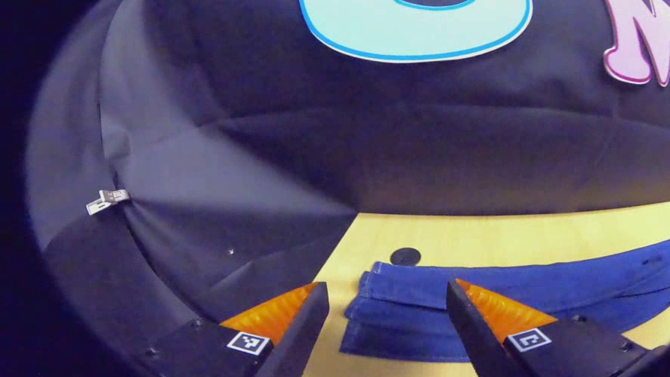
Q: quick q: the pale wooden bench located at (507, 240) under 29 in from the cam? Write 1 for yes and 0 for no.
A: 1
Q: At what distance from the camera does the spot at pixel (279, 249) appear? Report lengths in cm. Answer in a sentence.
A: The spot at pixel (279, 249) lies at roughly 58 cm from the camera.
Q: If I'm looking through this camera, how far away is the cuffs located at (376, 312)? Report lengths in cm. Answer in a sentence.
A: The camera sees the cuffs located at (376, 312) at a depth of 31 cm.
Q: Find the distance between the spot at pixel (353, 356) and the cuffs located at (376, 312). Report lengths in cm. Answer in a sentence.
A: The distance from the spot at pixel (353, 356) to the cuffs located at (376, 312) is 9 cm.
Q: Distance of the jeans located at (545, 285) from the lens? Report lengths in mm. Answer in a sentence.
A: In camera coordinates, the jeans located at (545, 285) has a depth of 232 mm.
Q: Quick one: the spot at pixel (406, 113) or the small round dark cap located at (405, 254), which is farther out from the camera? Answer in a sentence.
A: Of the small round dark cap located at (405, 254) and the spot at pixel (406, 113), the more remote from the camera is the small round dark cap located at (405, 254).
